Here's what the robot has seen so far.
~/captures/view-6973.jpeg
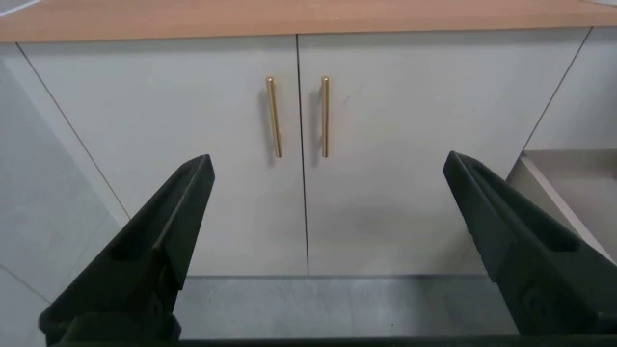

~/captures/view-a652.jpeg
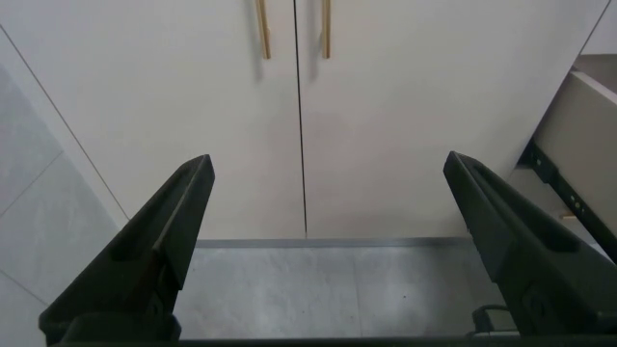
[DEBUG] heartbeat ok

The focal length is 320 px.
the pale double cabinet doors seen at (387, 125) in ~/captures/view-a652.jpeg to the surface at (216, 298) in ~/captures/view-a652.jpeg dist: 54.6 centimeters
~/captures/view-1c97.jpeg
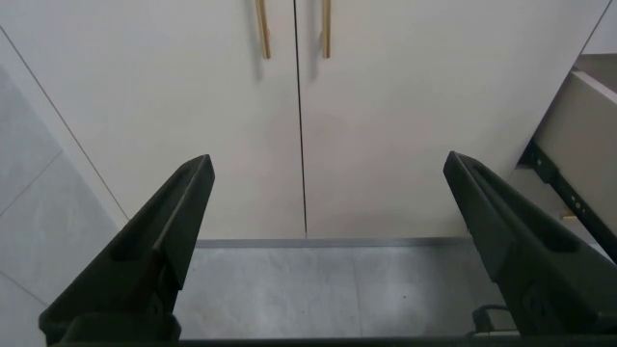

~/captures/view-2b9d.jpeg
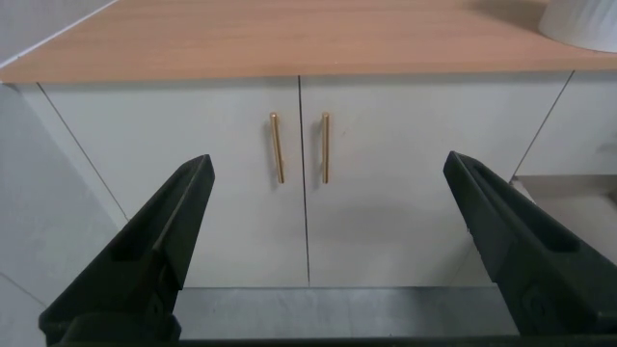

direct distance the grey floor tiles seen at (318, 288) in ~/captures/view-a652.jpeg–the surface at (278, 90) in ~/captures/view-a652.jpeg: 48.5 centimeters
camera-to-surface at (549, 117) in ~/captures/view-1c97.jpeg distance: 52.7 centimeters
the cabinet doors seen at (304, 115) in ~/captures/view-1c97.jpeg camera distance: 50.9 centimeters
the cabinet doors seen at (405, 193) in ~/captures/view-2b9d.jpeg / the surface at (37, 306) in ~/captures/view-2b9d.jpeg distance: 67.6 centimeters
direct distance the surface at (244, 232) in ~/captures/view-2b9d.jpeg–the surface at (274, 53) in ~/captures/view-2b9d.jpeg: 40.9 centimeters
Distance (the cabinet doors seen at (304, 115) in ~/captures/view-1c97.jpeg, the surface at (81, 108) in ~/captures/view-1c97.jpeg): 35.1 centimeters
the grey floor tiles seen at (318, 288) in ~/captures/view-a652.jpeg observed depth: 74.8 centimeters
